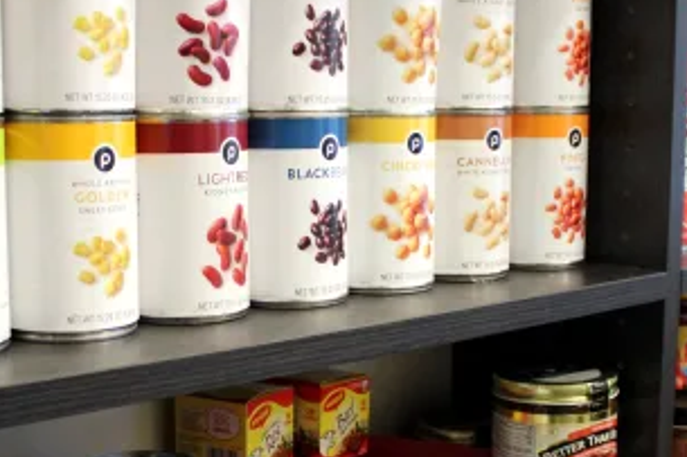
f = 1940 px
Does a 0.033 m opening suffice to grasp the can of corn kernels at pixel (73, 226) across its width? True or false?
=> false
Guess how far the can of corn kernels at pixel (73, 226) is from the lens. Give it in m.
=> 0.976 m
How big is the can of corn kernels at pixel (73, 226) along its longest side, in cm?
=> 11.3 cm
